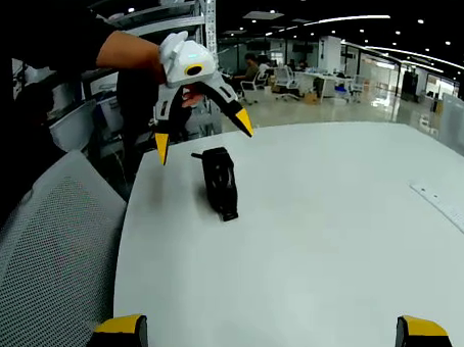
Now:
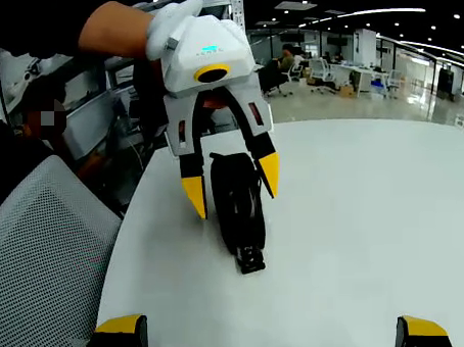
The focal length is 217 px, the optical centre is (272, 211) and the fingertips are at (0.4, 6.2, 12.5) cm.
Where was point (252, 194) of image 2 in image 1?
[230, 172]
